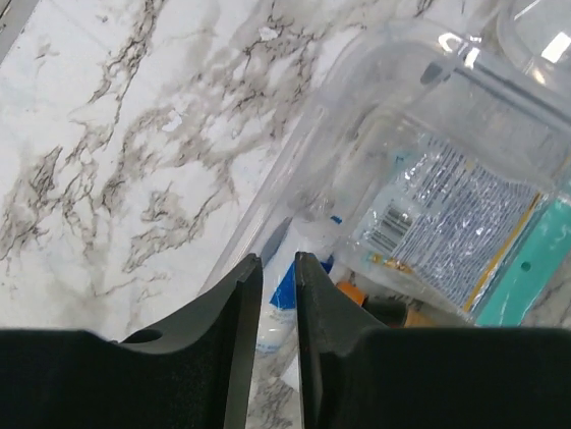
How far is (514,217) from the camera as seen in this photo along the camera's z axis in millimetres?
197

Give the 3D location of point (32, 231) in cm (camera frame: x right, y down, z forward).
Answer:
(-19.1, 1.3, 30.4)

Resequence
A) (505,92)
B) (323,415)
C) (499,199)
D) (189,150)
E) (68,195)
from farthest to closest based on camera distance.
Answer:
(68,195) > (189,150) > (505,92) > (499,199) > (323,415)

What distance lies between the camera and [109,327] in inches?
11.87

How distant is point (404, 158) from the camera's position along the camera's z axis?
20.9 cm

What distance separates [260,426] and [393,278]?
151 millimetres

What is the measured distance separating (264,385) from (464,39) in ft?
0.85

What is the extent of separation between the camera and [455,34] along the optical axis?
228mm

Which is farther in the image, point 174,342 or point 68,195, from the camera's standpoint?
point 68,195

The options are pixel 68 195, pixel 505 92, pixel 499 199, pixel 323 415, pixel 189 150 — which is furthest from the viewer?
pixel 68 195

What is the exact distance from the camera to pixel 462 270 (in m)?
0.20

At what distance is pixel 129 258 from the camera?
0.29 meters

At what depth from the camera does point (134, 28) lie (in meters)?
0.27

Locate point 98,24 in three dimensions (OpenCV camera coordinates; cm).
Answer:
(-12.8, -12.9, 27.2)

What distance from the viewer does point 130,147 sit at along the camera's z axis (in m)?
0.28

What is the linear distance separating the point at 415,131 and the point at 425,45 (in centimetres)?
5.1

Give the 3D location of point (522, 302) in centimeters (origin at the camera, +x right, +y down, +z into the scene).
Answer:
(12.3, 4.5, 20.2)

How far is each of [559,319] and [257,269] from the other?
212 millimetres

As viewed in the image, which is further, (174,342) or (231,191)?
(231,191)

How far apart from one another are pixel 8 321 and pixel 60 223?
0.315 ft

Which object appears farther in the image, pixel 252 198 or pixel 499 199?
pixel 252 198

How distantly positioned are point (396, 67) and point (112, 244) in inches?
8.98

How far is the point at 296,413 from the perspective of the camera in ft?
0.92
